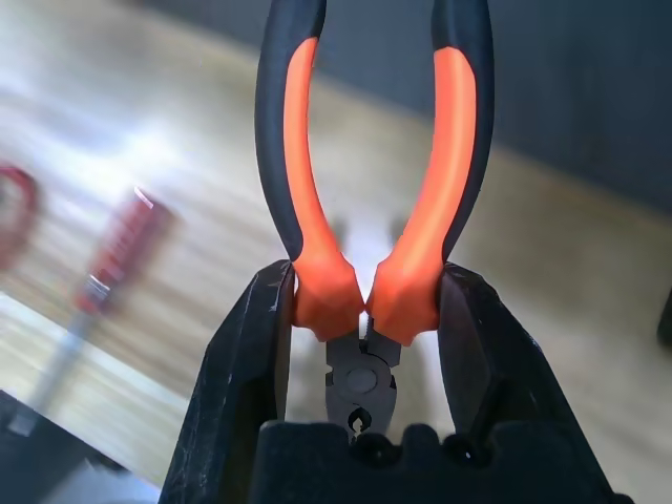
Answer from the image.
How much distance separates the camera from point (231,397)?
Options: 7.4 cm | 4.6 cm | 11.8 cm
7.4 cm
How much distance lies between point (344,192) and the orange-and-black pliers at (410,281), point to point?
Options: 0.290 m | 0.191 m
0.191 m
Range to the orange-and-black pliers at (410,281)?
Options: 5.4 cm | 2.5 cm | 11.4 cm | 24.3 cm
11.4 cm
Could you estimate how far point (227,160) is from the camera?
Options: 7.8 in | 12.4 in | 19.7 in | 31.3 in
12.4 in
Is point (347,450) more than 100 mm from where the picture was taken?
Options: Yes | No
No
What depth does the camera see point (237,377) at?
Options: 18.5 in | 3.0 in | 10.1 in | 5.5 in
3.0 in
